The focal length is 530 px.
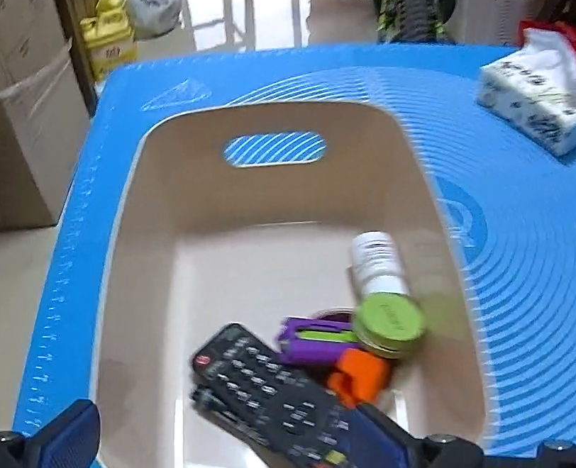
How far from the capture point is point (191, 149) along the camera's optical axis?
1.400ft

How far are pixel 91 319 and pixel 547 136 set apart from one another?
1.686 feet

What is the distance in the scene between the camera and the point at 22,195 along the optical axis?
107.3cm

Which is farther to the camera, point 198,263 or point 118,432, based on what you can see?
point 198,263

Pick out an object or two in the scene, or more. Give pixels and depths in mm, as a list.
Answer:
- white bottle (377, 262): 401 mm
- beige bin (120, 247): 322 mm
- black remote (269, 403): 327 mm
- green-lidded tin (390, 318): 355 mm
- tissue pack (539, 102): 534 mm

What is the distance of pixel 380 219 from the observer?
0.457 m

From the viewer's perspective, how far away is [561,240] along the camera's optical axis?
46.2 cm

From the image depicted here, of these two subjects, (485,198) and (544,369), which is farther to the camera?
(485,198)

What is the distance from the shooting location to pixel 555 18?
48.51 inches

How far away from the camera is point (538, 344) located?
0.387 m

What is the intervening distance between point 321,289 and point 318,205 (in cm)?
8.4

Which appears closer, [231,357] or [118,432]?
[118,432]

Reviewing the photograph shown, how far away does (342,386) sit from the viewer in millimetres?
339

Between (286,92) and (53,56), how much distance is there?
0.781 metres

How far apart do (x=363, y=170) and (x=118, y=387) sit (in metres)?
0.268

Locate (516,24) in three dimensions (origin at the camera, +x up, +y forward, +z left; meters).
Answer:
(0.689, 1.515, -0.751)

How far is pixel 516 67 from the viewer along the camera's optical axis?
1.885 ft

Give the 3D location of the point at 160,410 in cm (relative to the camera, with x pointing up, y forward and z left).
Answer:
(-12.4, 34.8, 8.8)
